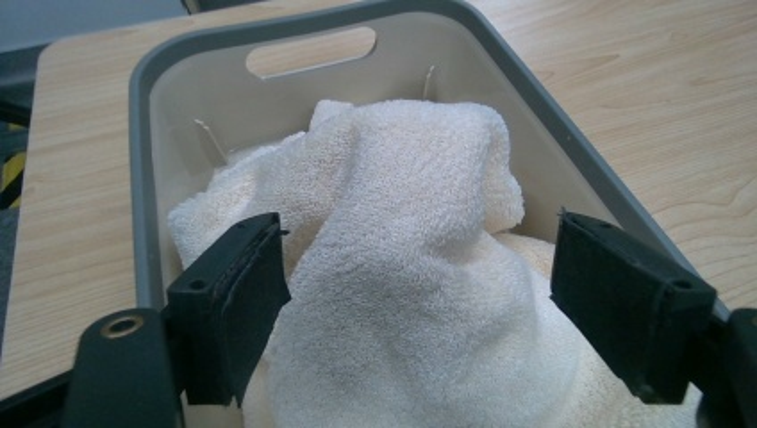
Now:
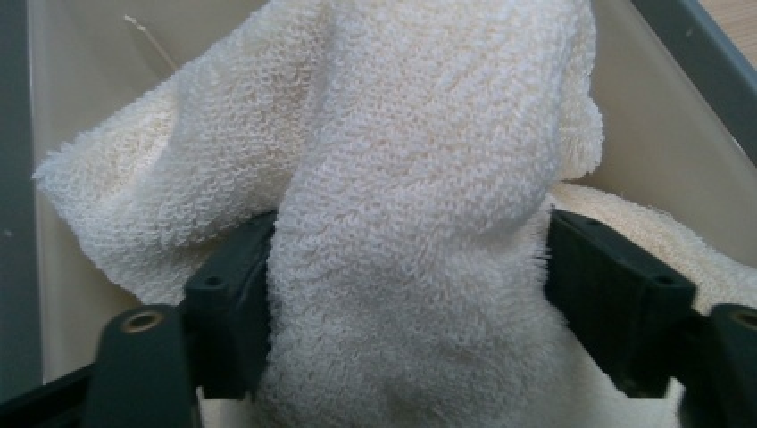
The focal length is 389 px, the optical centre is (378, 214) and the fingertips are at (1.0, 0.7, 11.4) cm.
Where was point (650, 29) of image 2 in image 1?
[549, 135]
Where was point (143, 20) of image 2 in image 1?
[208, 122]
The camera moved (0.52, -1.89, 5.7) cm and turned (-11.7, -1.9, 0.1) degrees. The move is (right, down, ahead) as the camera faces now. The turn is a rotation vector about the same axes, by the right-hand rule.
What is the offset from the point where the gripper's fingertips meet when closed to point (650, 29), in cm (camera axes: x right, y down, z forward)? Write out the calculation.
In image 1: (549, 135)
Lens distortion: small
Corrected for the turn = (549, 135) rotated by (11.7, 1.9, -0.1) degrees = (577, 45)
Parallax in x = 577 - 650 = -73 px
Pixels from centre = 577 - 378 = 199 px
Depth = (focal length * move right - pixels from centre * move ahead) / parallax = (389 * 0.52 - 199 * 5.7) / (-73) = (202.28 - 1134.3) / (-73) = -932.02 / (-73) = 12.8 cm
Right of the camera = (x - centre x) * depth / focal length = (650 - 378) * 12.8 / 389 = 9.0 cm
Down from the camera = (y - centre y) * depth / focal length = (29 - 214) * 12.8 / 389 = -6.1 cm
Offset = (right, down, depth) - fingertips = (9.0, -6.1, 12.8) - (1.0, 0.7, 11.4) = (8.0, -6.8, 1.4) cm
If I closed now, would that point be between the fingertips? no
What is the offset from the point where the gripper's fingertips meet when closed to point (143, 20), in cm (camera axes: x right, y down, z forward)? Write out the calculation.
In image 1: (208, 122)
Lens distortion: small
Corrected for the turn = (208, 122) rotated by (11.7, 1.9, -0.1) degrees = (211, 35)
Parallax in x = 211 - 143 = 68 px
Pixels from centre = 211 - 378 = -167 px
Depth = (focal length * move right - pixels from centre * move ahead) / parallax = (389 * 0.52 - (-167) * 5.7) / 68 = (202.28 - (-951.9)) / 68 = 1154.18 / 68 = 17.0 cm
Right of the camera = (x - centre x) * depth / focal length = (143 - 378) * 17.0 / 389 = -10.3 cm
Down from the camera = (y - centre y) * depth / focal length = (20 - 214) * 17.0 / 389 = -8.5 cm
Offset = (right, down, depth) - fingertips = (-10.3, -8.5, 17.0) - (1.0, 0.7, 11.4) = (-11.3, -9.2, 5.6) cm
If I closed now, would that point be between the fingertips? no
